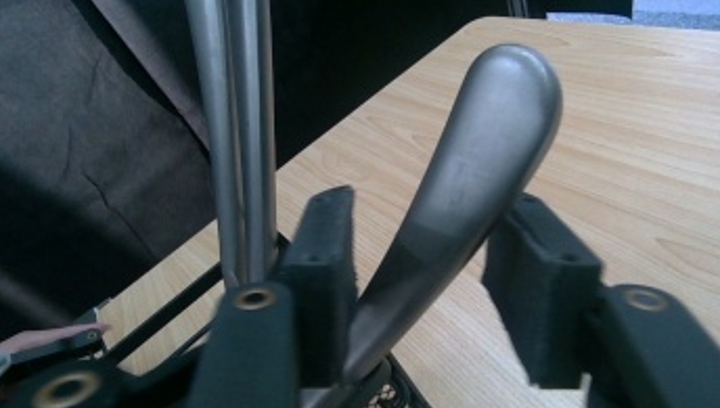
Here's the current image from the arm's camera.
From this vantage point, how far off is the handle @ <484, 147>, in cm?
The camera sees the handle @ <484, 147> at a depth of 6.0 cm.
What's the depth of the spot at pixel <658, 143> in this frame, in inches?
Measured from the camera, the spot at pixel <658, 143> is 11.3 in away.
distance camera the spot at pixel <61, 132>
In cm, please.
Seen from the camera, the spot at pixel <61, 132> lies at a depth of 98.4 cm.
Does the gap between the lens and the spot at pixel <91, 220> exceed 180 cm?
no
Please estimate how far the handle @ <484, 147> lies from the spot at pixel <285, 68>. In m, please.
The spot at pixel <285, 68> lies at a distance from the handle @ <484, 147> of about 1.191 m.
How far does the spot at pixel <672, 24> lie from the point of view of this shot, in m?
The camera sees the spot at pixel <672, 24> at a depth of 1.416 m.
